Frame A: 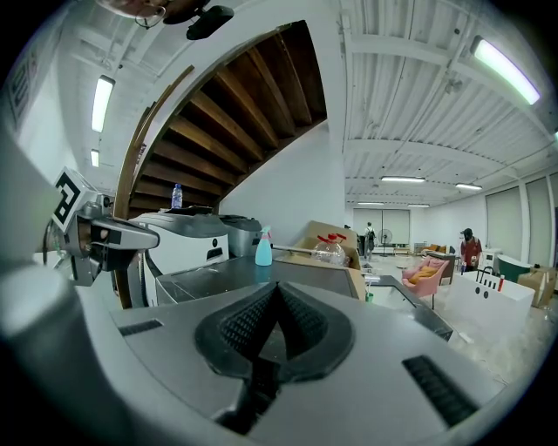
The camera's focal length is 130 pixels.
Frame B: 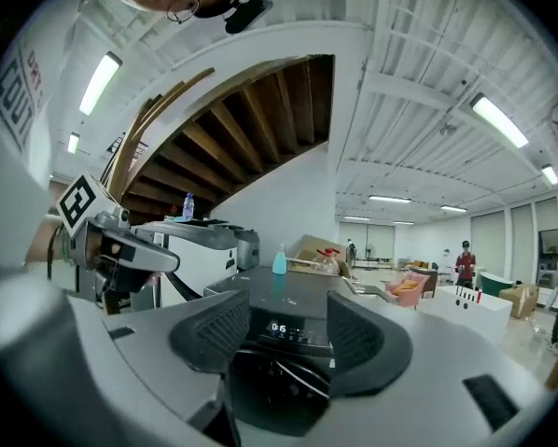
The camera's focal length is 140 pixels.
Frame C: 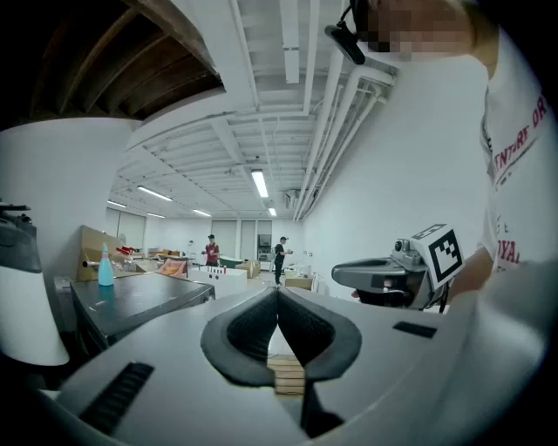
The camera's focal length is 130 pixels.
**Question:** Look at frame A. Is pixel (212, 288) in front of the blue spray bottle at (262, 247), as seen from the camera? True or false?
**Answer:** true

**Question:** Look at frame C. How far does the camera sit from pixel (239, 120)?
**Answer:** 4.8 ft

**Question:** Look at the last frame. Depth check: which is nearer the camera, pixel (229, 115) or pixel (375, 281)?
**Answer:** pixel (375, 281)

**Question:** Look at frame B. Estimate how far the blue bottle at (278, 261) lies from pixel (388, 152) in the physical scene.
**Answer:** 8.3 ft

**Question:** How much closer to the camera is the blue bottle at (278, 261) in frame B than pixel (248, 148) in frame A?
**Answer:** 2.1 ft

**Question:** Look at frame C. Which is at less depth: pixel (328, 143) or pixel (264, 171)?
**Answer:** pixel (328, 143)

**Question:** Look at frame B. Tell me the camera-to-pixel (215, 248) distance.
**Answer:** 2.5 ft

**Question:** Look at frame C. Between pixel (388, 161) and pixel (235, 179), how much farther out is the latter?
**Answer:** 7.0 ft

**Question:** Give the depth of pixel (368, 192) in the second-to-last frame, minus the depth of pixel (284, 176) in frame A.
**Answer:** 6.2 ft

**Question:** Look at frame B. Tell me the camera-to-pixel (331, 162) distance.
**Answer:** 6.8 ft

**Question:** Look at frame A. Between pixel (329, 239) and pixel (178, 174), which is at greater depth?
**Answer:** pixel (178, 174)

